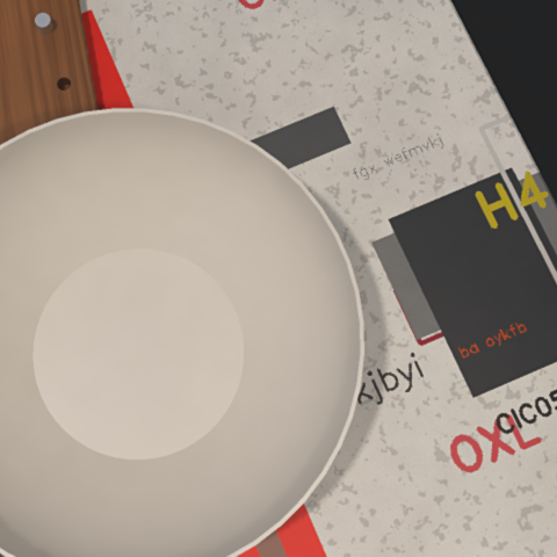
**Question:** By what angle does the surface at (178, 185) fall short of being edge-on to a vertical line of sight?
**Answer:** 41°

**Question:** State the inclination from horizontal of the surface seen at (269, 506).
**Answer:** 68°

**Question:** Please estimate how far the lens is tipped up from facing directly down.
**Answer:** 11°

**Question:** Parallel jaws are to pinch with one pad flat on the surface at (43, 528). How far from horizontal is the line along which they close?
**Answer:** 31°

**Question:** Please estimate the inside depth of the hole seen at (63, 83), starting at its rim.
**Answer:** 1 centimetre

